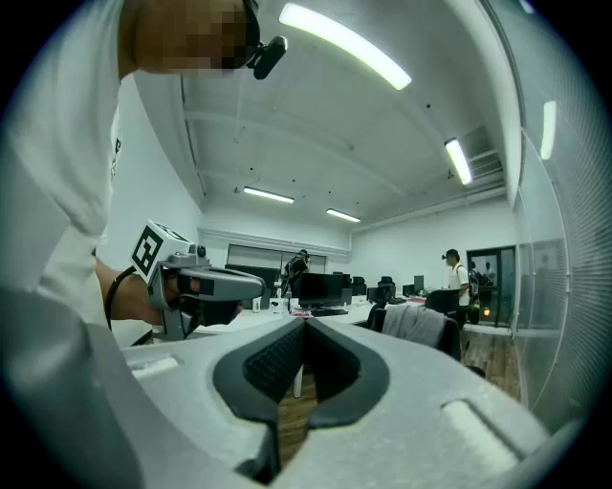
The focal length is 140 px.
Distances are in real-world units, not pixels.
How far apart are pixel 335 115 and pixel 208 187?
14.317 feet

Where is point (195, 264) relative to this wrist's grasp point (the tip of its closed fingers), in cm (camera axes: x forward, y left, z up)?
(8.5, 16.7, 2.6)

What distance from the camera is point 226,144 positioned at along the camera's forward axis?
2.548 meters

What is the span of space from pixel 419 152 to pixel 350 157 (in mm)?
1551

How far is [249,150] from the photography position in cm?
277.4

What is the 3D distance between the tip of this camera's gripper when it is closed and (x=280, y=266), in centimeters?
543.6

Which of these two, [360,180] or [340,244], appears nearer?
[360,180]

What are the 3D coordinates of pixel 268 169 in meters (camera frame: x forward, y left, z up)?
(3.456, 1.019, 2.040)

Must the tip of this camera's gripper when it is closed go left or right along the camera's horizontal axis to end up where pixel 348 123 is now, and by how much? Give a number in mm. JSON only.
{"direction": "right", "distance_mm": 749}

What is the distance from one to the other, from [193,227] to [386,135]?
5048 millimetres

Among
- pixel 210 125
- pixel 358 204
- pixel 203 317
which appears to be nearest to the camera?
pixel 203 317

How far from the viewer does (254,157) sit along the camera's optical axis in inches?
117.66

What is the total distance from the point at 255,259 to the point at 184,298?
5.209m

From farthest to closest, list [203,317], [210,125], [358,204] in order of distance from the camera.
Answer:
[358,204] → [210,125] → [203,317]

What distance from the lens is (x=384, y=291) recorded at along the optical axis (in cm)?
124.1

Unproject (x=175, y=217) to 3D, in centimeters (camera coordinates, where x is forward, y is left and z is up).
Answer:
(224.7, 261.3, 59.1)

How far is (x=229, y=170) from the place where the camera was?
3431mm

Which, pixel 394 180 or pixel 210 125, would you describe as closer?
pixel 210 125

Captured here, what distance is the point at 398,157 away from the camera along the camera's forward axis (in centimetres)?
258.3

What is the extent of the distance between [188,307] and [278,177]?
4.174 m

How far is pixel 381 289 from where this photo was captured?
48.96 inches

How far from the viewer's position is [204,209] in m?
4.187

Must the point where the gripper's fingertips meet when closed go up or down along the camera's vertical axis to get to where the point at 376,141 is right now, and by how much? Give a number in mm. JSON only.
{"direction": "up", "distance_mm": 2156}

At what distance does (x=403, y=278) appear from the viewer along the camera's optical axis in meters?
3.954

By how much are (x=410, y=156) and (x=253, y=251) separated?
543.5cm

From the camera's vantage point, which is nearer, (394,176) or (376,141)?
(376,141)

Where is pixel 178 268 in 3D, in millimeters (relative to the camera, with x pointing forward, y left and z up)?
(156, 174, -30)
